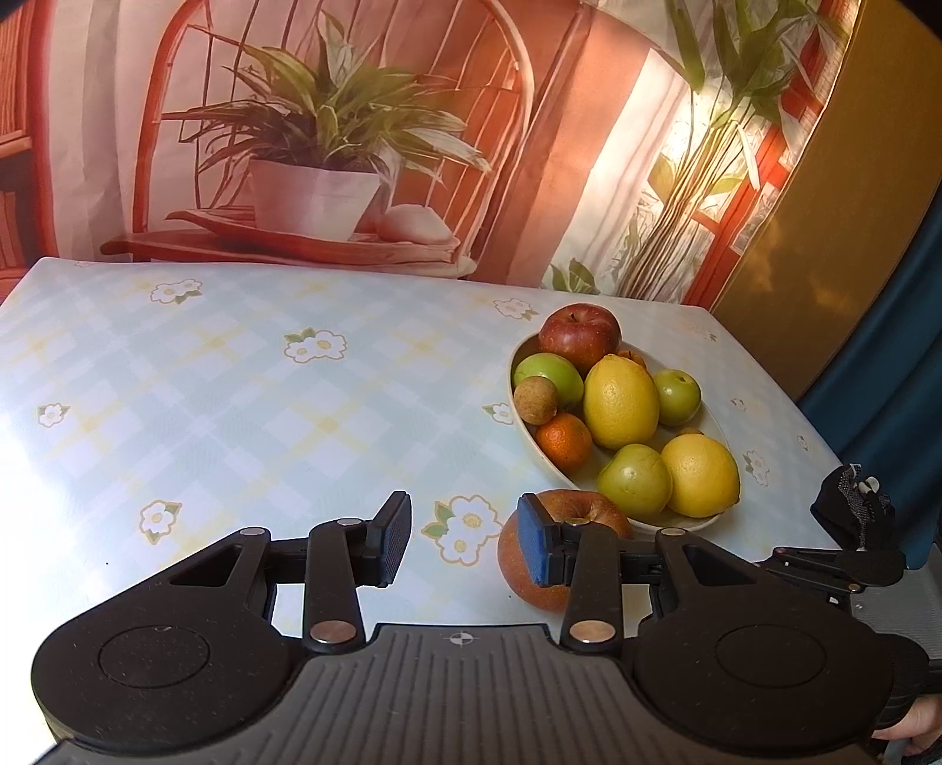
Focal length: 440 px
1. What should the robot do to move the brown apple seen at [564, 503] to where the red apple seen at [580, 333] is? Give the distances along the camera's left/right, up/down and forward/back.
a: right by 3.7 cm, then down by 9.2 cm, then forward by 10.7 cm
b: right by 3.7 cm, then up by 9.2 cm, then forward by 10.7 cm
c: left by 3.7 cm, then up by 9.2 cm, then forward by 10.7 cm
d: left by 3.7 cm, then down by 9.2 cm, then forward by 10.7 cm
b: right by 3.7 cm, then up by 9.2 cm, then forward by 10.7 cm
2. Does the small brown fruit seen at [534, 396] have a width below 6 cm?
a: No
b: Yes
b: Yes
3. what move in the camera's directions, left/right, up/down and forward/back, gets the red apple seen at [580, 333] to where the small brown fruit seen at [534, 396] is?
a: right by 4.1 cm, then up by 4.4 cm, then back by 4.8 cm
b: left by 4.1 cm, then up by 4.4 cm, then back by 4.8 cm
c: right by 4.1 cm, then down by 4.4 cm, then back by 4.8 cm
d: left by 4.1 cm, then down by 4.4 cm, then back by 4.8 cm
d: left by 4.1 cm, then down by 4.4 cm, then back by 4.8 cm
